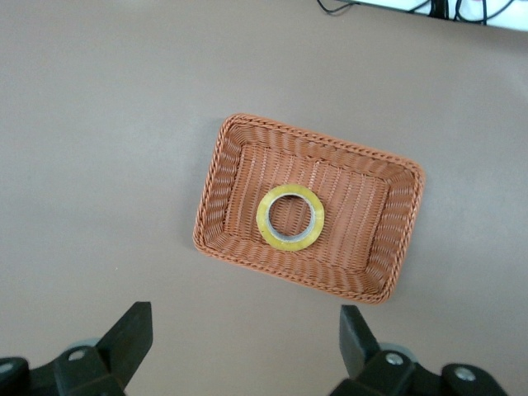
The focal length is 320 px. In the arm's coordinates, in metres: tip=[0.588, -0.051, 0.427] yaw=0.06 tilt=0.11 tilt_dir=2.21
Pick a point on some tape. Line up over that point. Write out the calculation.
Tape: pixel (283, 242)
Spot straight below the gripper: (275, 237)
Gap right in the picture ~ 0.012 m
Gap up in the picture ~ -0.009 m
Picture right, in the arm's axes = (cos(yaw), sin(yaw)) = (cos(0.06), sin(0.06)) = (0.998, 0.060)
Picture up, in the arm's axes = (-sin(yaw), cos(yaw)) = (-0.060, 0.998)
Move = gap right * picture right + gap up * picture up = 0.012 * (0.998, 0.060) + (-0.009) * (-0.060, 0.998) = (0.013, -0.008) m
New position = tip + move = (0.588, -0.051) + (0.013, -0.008) = (0.601, -0.059) m
Length of the move = sqrt(0.013**2 + (-0.008)**2) = 0.015 m
Lined up before the move (within 0.02 m)? 0.015 < 0.02, so yes
